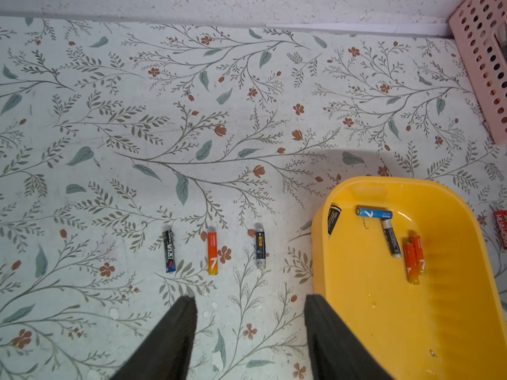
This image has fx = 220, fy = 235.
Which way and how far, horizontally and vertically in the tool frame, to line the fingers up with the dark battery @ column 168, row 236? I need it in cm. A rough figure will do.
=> 10 cm left / 7 cm down
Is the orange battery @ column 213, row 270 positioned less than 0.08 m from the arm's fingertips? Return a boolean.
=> False
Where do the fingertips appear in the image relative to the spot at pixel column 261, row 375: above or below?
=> Above
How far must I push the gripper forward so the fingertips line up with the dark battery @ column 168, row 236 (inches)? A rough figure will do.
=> About 5 in
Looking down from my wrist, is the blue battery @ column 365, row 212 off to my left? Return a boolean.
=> False
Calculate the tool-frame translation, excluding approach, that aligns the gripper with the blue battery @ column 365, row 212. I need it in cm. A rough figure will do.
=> 13 cm right / 6 cm down
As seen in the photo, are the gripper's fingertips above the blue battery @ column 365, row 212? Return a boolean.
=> False
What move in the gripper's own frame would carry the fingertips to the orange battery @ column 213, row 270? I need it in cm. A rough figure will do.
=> 5 cm left / 10 cm down / 11 cm forward
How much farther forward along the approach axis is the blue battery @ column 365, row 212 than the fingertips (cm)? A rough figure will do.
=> About 16 cm
